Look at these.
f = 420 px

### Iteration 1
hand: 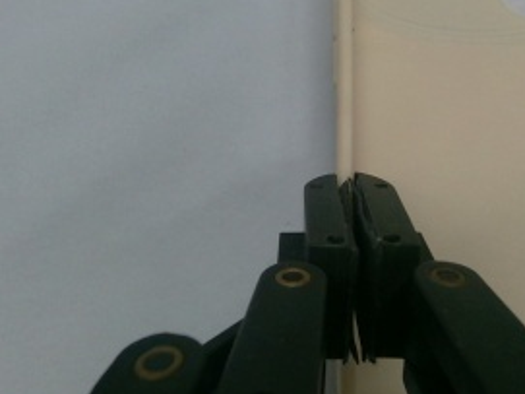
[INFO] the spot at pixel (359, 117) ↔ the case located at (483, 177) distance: 3.6 cm

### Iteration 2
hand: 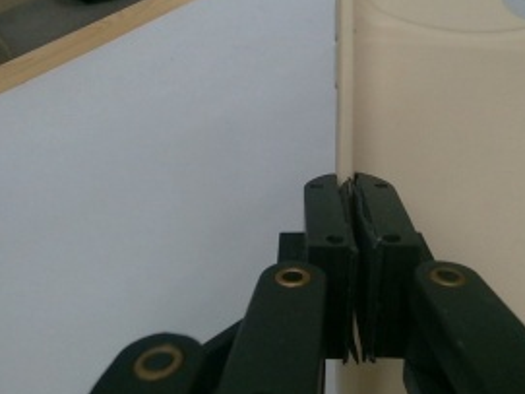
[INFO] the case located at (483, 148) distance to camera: 10.5 cm
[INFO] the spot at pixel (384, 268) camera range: 7.2 cm
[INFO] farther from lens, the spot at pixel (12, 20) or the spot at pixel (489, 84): The spot at pixel (12, 20)

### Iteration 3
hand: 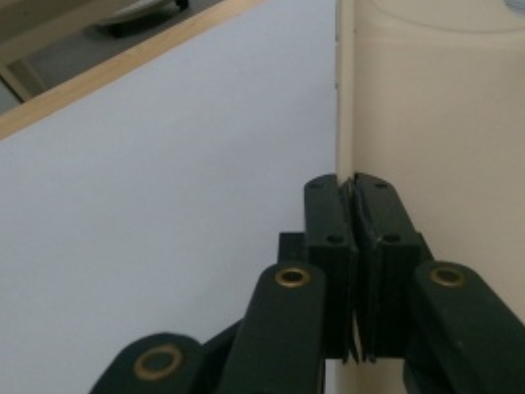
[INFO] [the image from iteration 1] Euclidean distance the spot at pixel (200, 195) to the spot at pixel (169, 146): 1.9 cm

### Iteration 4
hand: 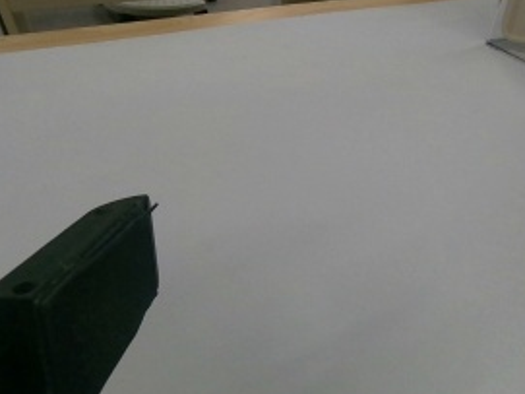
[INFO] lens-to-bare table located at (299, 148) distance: 26.1 cm
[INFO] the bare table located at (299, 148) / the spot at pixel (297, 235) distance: 7.4 cm
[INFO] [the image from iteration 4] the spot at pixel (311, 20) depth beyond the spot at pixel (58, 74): 9.8 cm
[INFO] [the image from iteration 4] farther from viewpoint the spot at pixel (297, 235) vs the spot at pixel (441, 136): The spot at pixel (441, 136)
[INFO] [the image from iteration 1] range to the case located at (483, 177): 10.5 cm
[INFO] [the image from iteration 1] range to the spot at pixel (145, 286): 12.5 cm
